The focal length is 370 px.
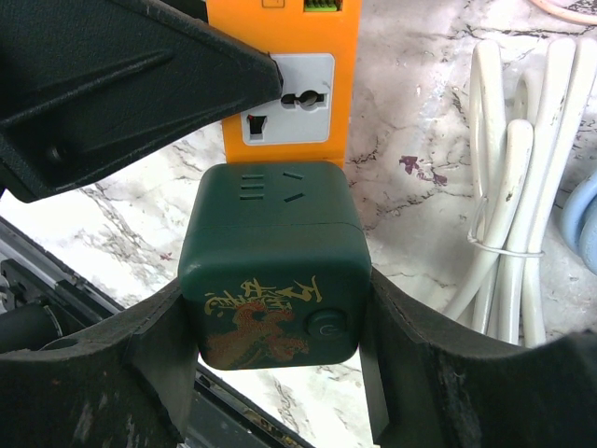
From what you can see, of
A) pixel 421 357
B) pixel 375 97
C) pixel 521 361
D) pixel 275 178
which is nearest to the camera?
pixel 521 361

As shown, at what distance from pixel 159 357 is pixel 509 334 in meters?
0.128

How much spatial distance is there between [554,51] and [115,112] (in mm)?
144

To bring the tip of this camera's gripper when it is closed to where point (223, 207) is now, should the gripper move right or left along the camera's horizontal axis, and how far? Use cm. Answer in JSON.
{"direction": "left", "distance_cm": 2.0}

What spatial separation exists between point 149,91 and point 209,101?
0.018m

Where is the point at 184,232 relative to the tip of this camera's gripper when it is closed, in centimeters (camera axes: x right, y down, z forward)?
(-8.1, -1.5, 12.3)

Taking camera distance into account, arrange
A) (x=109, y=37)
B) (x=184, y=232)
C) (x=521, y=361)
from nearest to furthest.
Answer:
(x=521, y=361) < (x=109, y=37) < (x=184, y=232)

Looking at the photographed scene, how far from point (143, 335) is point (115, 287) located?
11.26 inches

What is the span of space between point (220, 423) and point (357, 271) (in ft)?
0.870

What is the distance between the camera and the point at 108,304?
0.348 meters

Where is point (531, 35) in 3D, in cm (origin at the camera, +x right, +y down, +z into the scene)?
(9.5, -7.9, 15.0)

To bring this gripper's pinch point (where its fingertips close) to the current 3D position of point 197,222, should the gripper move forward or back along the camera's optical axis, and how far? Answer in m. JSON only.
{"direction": "back", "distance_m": 0.035}

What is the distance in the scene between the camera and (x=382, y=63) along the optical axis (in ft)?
0.588

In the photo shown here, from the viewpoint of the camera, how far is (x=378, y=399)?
0.371ft

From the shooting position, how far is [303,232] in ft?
0.356

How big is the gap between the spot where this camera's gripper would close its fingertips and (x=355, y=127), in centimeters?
9.1

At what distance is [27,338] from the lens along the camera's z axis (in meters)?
0.346

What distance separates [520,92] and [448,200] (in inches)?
2.17

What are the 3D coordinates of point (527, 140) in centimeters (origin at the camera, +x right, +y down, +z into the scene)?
(7.8, -3.0, 12.5)

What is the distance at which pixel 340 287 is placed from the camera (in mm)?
106

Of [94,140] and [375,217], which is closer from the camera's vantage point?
[94,140]

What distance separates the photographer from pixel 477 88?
14.5cm

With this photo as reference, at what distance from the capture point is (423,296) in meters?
0.197

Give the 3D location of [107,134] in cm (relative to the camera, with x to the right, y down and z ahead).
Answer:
(-6.1, -2.9, 11.5)

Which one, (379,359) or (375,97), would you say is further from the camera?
(375,97)

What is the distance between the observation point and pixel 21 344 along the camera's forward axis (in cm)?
34.2

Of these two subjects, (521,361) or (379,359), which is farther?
(379,359)
